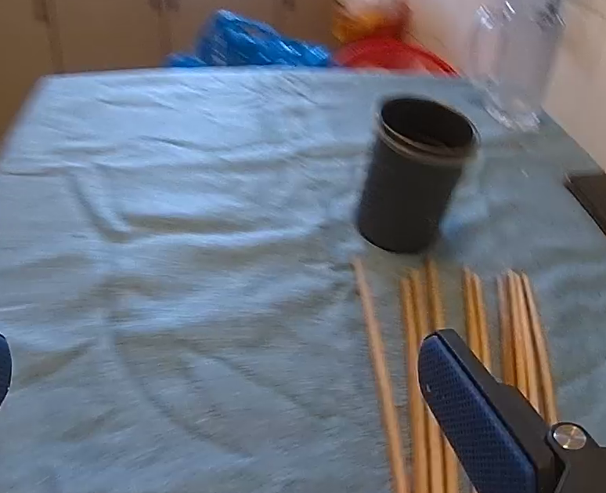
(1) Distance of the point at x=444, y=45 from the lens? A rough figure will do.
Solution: 1105 mm
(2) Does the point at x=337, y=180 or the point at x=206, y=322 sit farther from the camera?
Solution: The point at x=337, y=180
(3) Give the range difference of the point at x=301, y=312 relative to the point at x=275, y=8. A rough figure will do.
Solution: -1054 mm
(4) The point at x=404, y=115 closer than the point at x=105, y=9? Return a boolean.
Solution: True
